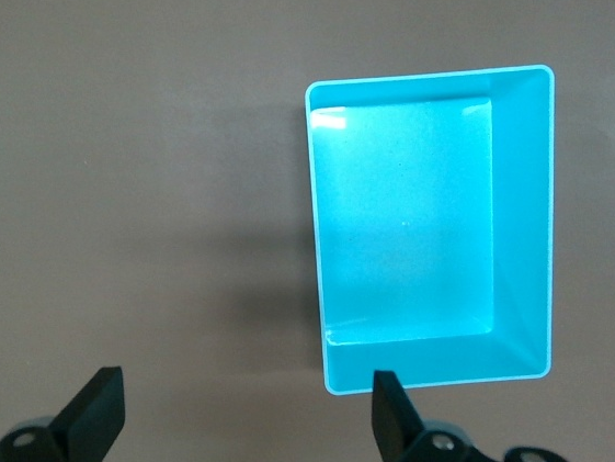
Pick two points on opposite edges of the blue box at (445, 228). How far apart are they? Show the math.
Real size ≈ 25.3 cm
Edge pixels: (316, 238), (552, 221)
Apparent size = √((552 - 316)² + (238 - 221)²) = 237 px
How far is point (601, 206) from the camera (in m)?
0.521
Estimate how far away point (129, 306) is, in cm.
53.2
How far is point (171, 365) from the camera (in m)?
0.541
